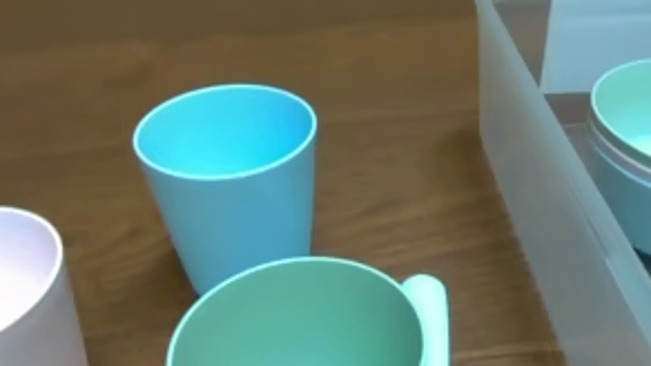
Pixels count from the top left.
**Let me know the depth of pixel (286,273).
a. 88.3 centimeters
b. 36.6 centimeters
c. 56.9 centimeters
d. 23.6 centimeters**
d

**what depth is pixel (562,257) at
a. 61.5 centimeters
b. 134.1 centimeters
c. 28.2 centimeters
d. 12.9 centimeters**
c

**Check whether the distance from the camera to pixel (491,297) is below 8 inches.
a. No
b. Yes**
a

